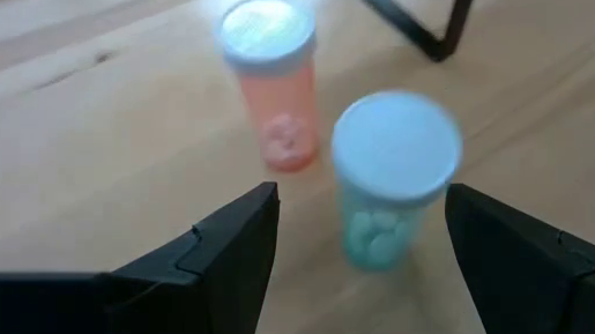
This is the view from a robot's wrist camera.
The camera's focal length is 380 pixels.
Tell the distance of the fingers tips to the pink bottle at [274, 84].
0.043 meters
What's the vertical misalignment between the gripper heading and the green bottle at [389, 182], seen in the wrist cam?
up: 0.017 meters
Which way is the green bottle at [389, 182] from the fingertips, left or right, and how far?
right: 0.002 meters
What depth would a depth sensor at the camera report for the green bottle at [389, 182]?
0.084 meters
